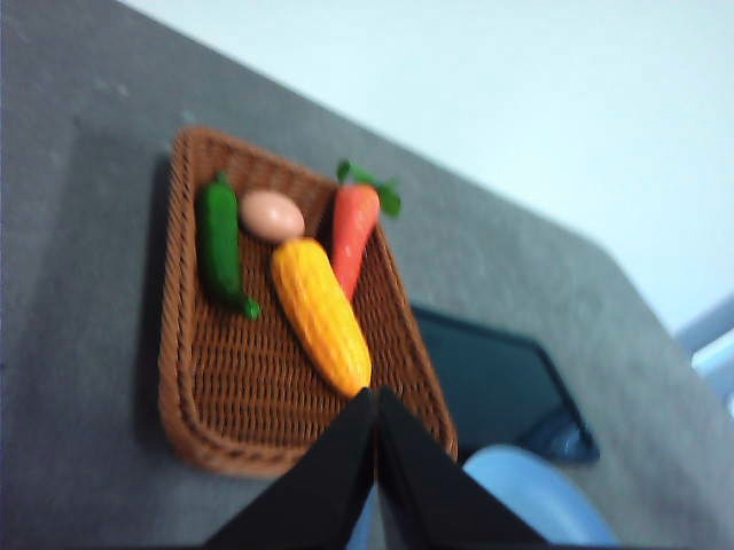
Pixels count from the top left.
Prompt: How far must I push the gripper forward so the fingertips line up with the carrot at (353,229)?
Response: Still 33.8 cm.

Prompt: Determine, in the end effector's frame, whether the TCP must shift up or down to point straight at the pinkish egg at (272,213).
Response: You'd move down.

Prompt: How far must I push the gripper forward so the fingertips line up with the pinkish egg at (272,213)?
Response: Still 32.3 cm.

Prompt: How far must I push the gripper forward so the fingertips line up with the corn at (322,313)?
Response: Still 24.0 cm.

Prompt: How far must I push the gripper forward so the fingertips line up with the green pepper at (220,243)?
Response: Still 26.6 cm.

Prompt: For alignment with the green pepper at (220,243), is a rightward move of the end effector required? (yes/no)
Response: no

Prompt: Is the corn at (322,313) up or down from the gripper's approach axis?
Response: Shift down.

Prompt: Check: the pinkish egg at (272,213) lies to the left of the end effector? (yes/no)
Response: yes

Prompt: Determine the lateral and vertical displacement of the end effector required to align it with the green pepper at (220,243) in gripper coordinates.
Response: Go 11.6 cm left and 4.2 cm down.

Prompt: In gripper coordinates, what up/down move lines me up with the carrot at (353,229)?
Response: You'd move 5.1 cm down.

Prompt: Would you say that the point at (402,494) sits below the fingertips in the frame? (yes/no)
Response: Yes.

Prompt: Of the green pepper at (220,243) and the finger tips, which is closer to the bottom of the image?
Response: The finger tips are nearer the bottom of the image than the green pepper at (220,243).

